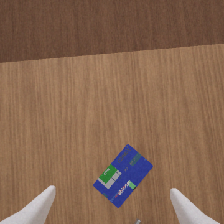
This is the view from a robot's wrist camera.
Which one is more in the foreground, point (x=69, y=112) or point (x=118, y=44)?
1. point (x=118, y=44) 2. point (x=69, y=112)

2

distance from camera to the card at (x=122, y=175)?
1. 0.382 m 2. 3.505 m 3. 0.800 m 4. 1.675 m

1

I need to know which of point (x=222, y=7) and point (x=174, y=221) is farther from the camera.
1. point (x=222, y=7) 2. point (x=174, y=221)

1

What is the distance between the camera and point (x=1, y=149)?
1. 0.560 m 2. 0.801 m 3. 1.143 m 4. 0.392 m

4

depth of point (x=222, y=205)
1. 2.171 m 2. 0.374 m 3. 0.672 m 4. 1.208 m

2

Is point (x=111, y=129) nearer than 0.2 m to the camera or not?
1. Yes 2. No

2

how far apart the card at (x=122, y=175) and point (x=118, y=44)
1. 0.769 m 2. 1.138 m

1

